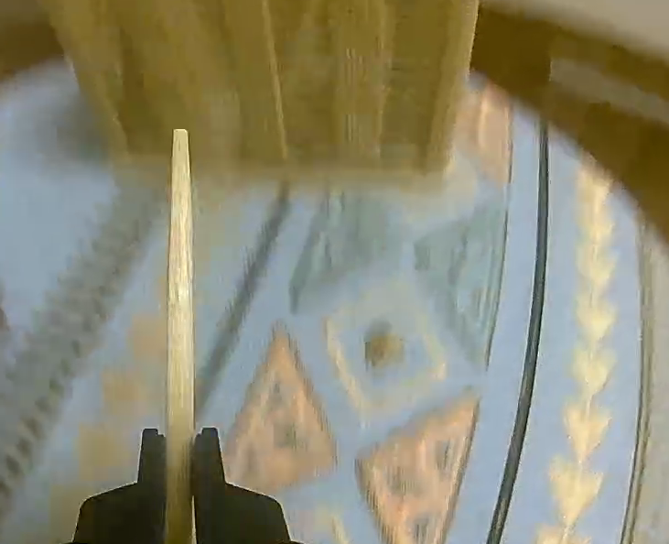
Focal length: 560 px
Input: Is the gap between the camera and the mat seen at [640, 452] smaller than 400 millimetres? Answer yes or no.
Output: yes
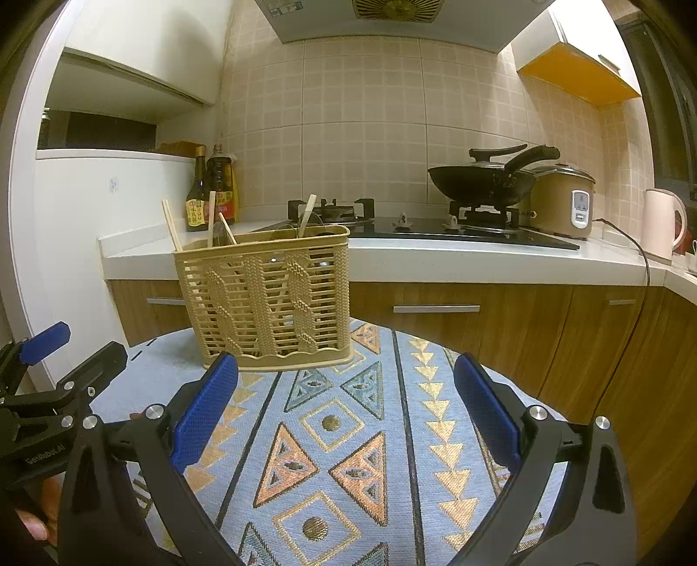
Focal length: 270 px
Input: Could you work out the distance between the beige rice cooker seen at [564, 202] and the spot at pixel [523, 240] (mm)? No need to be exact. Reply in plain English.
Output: Looks like 407 millimetres.
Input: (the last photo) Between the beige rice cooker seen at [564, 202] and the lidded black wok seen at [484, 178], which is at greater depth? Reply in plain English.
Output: My answer is the beige rice cooker.
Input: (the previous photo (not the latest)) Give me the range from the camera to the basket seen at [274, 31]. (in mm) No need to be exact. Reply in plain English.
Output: Maybe 217 millimetres.
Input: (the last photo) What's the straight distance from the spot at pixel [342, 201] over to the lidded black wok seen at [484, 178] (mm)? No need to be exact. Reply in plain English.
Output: Estimated: 517 millimetres.
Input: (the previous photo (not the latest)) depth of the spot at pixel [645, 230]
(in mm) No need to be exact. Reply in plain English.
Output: Roughly 290 millimetres.
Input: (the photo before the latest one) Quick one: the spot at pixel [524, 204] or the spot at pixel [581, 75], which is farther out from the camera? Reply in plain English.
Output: Probably the spot at pixel [581, 75].
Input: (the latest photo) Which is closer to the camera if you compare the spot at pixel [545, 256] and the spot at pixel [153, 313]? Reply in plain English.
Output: The spot at pixel [545, 256], it seems.
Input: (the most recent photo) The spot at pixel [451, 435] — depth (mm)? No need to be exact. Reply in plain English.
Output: Looks like 184 millimetres.
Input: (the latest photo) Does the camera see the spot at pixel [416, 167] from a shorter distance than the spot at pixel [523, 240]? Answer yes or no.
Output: no
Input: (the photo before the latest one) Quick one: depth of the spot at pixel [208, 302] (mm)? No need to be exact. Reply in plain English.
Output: Its depth is about 263 millimetres.
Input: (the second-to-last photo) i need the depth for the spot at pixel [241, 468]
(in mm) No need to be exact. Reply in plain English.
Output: Roughly 220 millimetres.
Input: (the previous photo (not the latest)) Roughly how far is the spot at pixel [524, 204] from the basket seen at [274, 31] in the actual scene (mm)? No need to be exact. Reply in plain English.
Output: Approximately 162 millimetres.
